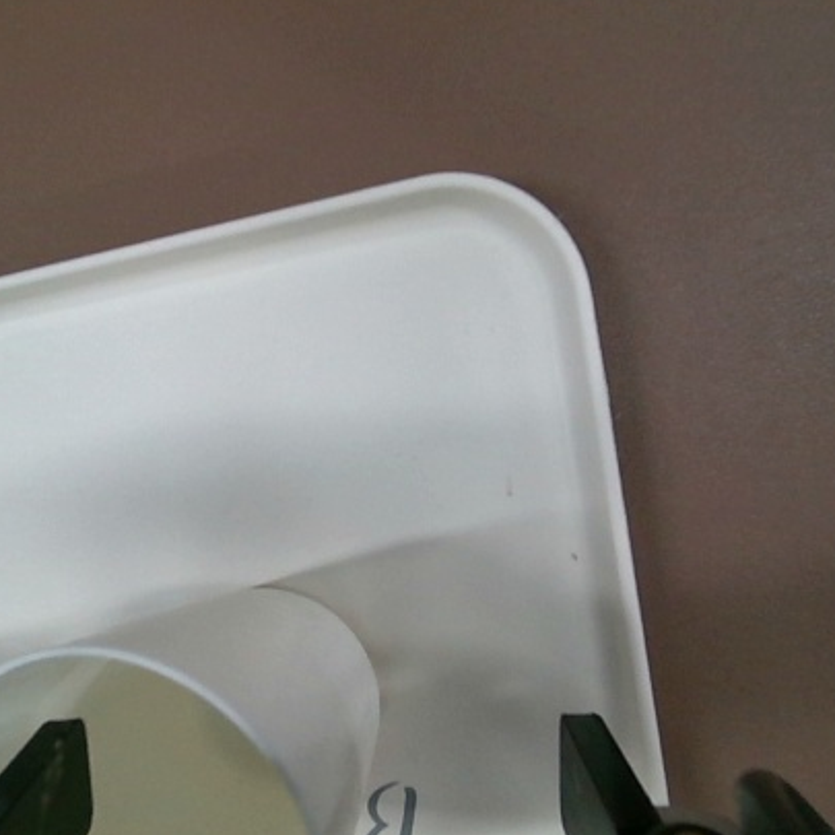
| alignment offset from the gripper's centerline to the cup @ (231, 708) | 1.3 centimeters left, 2.0 centimeters up |
